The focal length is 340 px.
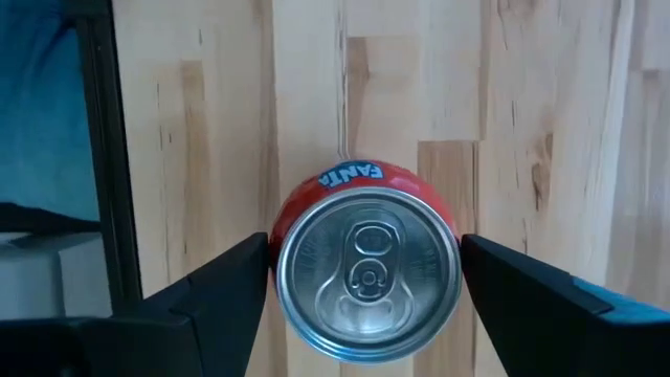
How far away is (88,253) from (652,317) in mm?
484

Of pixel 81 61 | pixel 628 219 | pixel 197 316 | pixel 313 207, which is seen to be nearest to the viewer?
pixel 197 316

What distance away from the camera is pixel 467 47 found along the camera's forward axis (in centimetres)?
20.7

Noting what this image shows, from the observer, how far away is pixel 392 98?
0.691 ft

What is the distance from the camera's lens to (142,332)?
4.6cm

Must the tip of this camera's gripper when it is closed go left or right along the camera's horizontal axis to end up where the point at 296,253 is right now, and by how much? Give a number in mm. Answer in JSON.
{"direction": "left", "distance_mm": 24}

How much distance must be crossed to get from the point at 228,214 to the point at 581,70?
0.240 meters

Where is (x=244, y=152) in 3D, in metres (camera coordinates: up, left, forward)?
(0.023, 0.061, 0.213)

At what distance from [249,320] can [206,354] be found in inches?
0.89

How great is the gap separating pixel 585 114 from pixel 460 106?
81 mm

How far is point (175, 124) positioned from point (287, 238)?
152 mm

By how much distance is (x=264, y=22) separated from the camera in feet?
0.661

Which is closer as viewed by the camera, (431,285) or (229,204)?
(431,285)

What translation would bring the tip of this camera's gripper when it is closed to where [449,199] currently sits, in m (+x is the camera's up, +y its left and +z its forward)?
(0.012, -0.060, 0.112)

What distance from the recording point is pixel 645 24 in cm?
20.6

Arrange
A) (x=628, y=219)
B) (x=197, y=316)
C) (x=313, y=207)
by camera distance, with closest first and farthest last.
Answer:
(x=197, y=316) → (x=313, y=207) → (x=628, y=219)

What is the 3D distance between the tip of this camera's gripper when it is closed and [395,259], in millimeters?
9

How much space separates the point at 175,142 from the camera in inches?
8.31

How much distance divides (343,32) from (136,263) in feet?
0.651

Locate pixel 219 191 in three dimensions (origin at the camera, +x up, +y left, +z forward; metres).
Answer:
(-0.001, 0.078, 0.217)

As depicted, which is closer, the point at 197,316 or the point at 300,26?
the point at 197,316

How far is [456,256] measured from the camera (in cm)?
10.1

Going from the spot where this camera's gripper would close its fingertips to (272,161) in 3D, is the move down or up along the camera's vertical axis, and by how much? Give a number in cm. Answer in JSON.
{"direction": "up", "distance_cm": 3.6}

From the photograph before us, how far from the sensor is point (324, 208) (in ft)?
0.321

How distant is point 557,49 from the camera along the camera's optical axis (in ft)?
0.682

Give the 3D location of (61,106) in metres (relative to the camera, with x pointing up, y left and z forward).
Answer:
(0.060, 0.204, 0.244)

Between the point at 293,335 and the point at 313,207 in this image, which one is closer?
the point at 313,207
